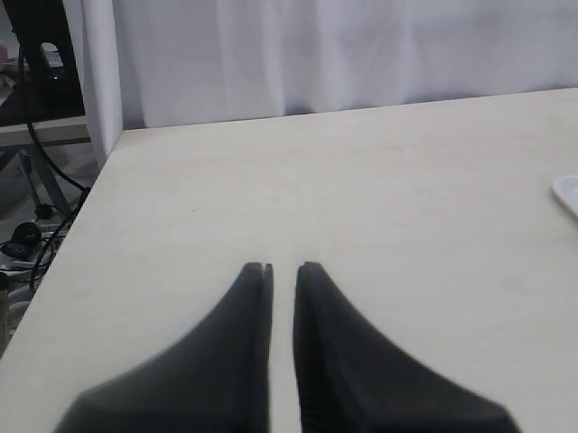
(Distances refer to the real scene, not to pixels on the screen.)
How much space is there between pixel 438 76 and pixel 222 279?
480 mm

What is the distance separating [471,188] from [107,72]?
46.2 centimetres

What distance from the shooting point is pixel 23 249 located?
126.8cm

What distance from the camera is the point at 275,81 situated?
0.637m

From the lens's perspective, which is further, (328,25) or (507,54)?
(507,54)

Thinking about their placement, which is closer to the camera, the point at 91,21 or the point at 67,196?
the point at 91,21

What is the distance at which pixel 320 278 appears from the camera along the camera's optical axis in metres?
0.106

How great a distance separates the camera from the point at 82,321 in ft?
1.174

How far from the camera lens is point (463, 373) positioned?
29.8cm

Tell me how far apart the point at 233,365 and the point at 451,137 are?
22.49 inches

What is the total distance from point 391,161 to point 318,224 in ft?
0.492

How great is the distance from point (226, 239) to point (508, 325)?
0.823 ft

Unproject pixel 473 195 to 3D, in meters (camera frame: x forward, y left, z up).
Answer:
(0.470, -0.196, 0.001)

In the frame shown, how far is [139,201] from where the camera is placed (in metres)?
0.499

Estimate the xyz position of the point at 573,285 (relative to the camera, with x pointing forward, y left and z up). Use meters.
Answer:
(0.358, -0.228, -0.071)

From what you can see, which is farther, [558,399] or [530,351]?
[530,351]

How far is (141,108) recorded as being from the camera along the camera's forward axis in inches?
25.28

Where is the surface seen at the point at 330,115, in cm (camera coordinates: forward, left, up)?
(66.5, -6.6, 12.2)

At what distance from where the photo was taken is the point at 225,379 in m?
0.061

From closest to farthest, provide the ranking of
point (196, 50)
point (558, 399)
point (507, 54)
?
point (558, 399)
point (196, 50)
point (507, 54)

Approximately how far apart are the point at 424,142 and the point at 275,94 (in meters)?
0.220

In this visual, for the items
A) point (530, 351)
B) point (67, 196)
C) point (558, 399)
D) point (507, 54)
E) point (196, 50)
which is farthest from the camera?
point (67, 196)

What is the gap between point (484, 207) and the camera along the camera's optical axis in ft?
1.480
